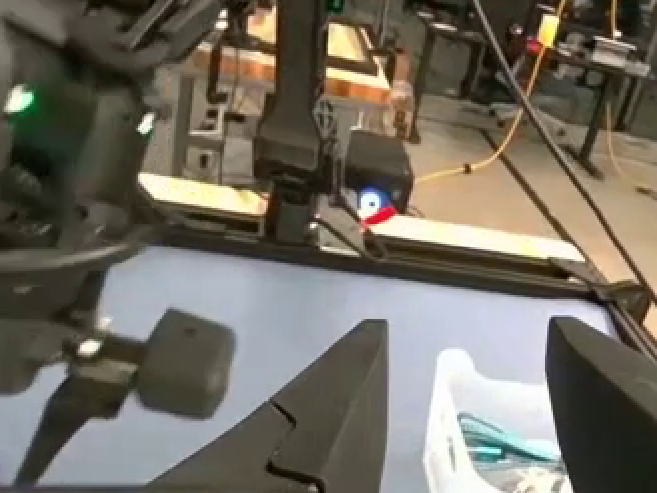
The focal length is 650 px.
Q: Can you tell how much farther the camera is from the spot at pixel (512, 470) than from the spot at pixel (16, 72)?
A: Close to 7.6 inches.
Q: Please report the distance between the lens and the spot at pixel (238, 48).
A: About 62.6 inches.
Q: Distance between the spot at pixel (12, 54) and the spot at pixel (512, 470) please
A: Looks like 15.2 inches.
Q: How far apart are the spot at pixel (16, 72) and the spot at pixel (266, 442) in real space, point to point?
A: Just about 9.1 inches.
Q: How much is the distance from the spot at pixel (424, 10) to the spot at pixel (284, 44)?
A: I get 159.0 inches.
